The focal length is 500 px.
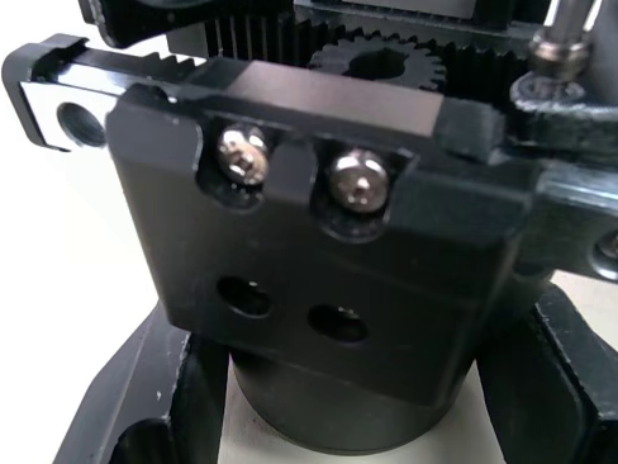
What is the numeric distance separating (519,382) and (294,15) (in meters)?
0.060

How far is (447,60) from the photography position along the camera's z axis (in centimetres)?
6.5

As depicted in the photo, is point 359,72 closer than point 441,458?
Yes

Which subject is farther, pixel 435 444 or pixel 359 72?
pixel 435 444

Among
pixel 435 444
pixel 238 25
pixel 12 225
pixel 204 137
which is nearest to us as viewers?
pixel 204 137

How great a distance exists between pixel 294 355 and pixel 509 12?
0.172 feet

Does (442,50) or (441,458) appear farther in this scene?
(441,458)

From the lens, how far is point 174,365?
63mm

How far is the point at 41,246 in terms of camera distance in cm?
11.9

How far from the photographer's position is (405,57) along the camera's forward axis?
6.2 centimetres

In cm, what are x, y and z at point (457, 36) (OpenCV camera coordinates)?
(1.9, -2.6, 6.5)

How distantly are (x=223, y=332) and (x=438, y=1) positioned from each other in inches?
2.02

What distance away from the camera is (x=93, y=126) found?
0.201 feet

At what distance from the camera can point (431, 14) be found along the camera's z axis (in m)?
0.069

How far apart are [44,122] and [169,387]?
0.036m

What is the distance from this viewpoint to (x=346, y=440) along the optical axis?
80 mm

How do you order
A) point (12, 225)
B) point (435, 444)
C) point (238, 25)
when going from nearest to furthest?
1. point (238, 25)
2. point (435, 444)
3. point (12, 225)

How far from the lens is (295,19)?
6.9 centimetres

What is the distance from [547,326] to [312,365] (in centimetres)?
3.3

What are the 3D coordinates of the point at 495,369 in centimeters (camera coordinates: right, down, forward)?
(2.8, 2.1, 7.5)

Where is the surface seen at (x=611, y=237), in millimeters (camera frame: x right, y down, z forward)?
(30, 1, 49)

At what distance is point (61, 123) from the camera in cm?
6.1

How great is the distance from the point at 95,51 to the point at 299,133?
35 millimetres
